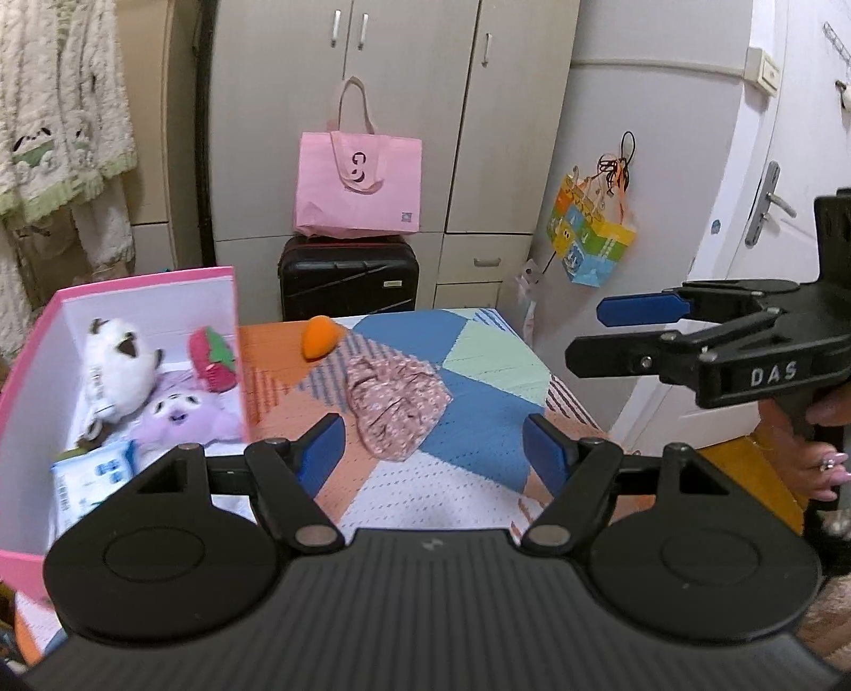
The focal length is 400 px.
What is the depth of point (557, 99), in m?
1.046
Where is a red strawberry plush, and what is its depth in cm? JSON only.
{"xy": [212, 359], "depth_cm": 32.7}
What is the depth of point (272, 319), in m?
1.162
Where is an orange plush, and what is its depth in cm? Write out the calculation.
Pixel: (319, 344)
Edges: (303, 357), (333, 320)
Size in pixels = √((333 - 303)² + (357 - 320)²) = 48 px
True size ≈ 5.1 cm
Depth = focal length · true size / size in pixels = 400 · 5.1 / 48 = 42.5 cm
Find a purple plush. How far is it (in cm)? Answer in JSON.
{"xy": [180, 415], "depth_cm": 27.0}
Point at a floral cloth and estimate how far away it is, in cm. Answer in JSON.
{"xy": [397, 398], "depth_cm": 33.4}
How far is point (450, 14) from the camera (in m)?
0.811
